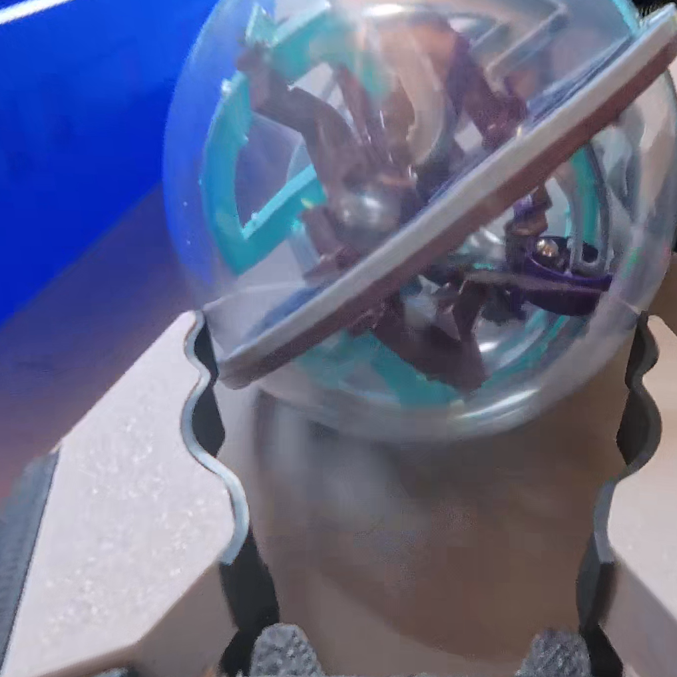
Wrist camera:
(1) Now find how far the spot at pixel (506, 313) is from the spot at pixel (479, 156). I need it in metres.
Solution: approx. 0.034 metres
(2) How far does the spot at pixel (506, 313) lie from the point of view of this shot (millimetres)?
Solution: approx. 115 millimetres
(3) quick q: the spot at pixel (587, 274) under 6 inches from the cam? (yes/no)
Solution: yes
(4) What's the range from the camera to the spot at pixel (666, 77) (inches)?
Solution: approx. 4.5 inches
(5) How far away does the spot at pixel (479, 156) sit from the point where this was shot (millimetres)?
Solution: approx. 107 millimetres
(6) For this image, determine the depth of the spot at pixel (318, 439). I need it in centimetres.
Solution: approx. 20.6 centimetres
